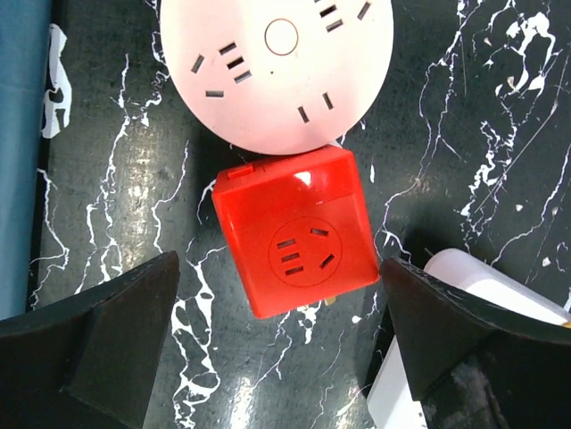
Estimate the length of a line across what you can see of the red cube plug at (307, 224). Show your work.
True size ≈ 5.7 cm
Opposite edges: (230, 248), (365, 207)
Size in the image = √((365 − 230)² + (248 − 207)²) = 141 px
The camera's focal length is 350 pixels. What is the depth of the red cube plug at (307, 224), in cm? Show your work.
Depth = focal length × true size ÷ size in the image = 350 × 5.7 ÷ 141 = 14.1 cm
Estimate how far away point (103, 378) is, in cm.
8.6
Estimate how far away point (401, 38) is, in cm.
18.1
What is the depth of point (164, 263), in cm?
13.1
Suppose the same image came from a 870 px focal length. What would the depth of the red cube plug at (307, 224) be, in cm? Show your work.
Depth = focal length × true size ÷ size in the image = 870 × 5.7 ÷ 141 = 35.2 cm
